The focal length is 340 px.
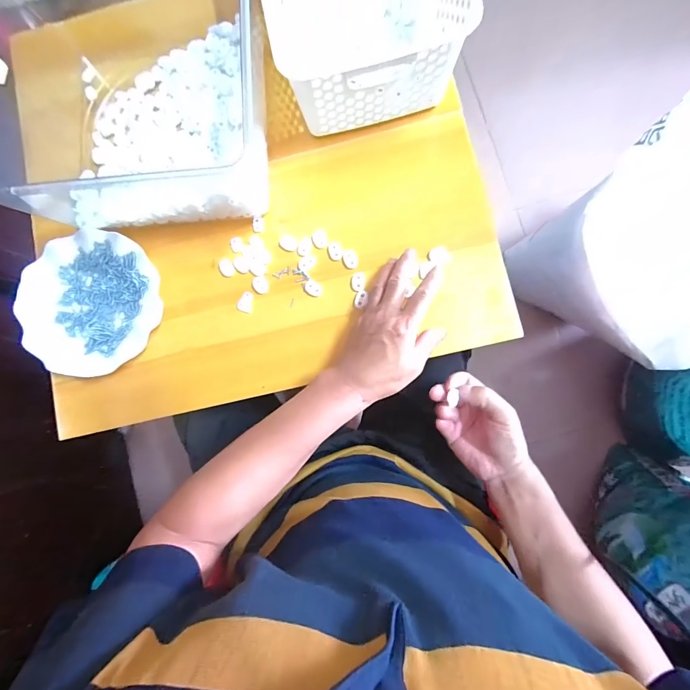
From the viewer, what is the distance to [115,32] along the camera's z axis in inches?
18.85

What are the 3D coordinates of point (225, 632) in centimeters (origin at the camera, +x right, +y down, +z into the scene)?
(-7.1, 16.9, 20.3)

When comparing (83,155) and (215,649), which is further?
(83,155)

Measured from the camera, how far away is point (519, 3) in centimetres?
108.9

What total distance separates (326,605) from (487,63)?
1.58m

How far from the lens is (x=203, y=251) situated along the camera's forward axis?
448 millimetres

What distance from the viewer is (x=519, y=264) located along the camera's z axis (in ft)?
2.90

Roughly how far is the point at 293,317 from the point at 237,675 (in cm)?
33.3

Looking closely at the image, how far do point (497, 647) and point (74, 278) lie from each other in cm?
57.4

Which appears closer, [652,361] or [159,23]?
[159,23]

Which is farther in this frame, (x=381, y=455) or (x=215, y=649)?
(x=381, y=455)

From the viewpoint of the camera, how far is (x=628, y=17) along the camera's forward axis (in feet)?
3.28

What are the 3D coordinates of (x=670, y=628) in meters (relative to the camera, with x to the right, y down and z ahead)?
(0.511, 0.445, 0.542)

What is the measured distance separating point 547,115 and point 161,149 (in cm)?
129.2

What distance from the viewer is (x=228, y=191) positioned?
1.436 feet

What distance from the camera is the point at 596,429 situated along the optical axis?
0.86 m

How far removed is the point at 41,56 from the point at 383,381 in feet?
2.06

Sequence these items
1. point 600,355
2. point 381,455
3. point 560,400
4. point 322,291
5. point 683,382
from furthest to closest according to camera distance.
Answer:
point 560,400 → point 600,355 → point 683,382 → point 381,455 → point 322,291

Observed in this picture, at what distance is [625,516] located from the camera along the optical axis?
0.69m

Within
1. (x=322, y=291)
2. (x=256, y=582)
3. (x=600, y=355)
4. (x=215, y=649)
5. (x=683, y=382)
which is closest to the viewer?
(x=215, y=649)

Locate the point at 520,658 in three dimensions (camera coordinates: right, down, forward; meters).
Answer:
(0.098, 0.175, 0.193)

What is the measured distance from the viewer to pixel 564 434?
929mm

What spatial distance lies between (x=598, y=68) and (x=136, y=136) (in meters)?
1.36
